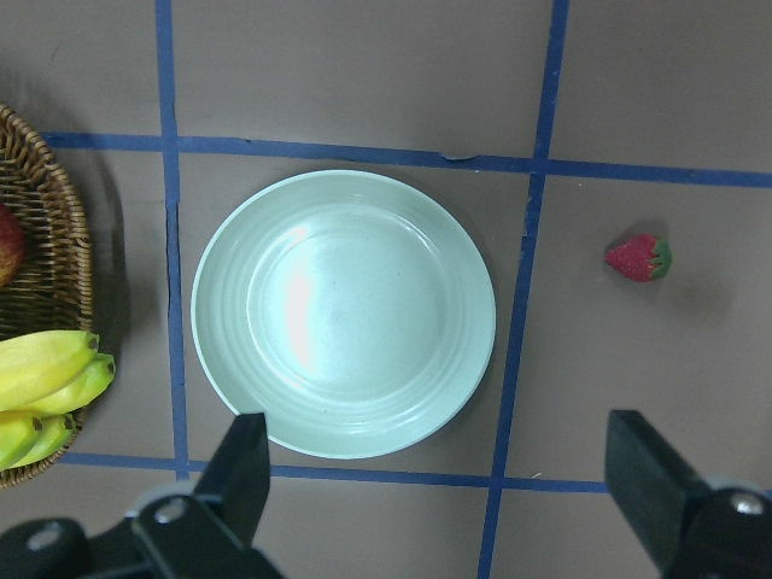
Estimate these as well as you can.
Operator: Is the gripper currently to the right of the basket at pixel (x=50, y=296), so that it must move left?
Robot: yes
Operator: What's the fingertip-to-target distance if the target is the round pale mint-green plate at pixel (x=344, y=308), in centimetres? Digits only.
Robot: 23.1
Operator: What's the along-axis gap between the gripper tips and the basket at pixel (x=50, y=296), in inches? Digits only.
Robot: 8.6
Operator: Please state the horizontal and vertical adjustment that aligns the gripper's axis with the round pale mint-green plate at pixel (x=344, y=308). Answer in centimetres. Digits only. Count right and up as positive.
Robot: [-5.2, -2.2]
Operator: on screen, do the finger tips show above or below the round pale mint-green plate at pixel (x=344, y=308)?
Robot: below
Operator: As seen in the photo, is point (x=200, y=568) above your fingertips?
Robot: no
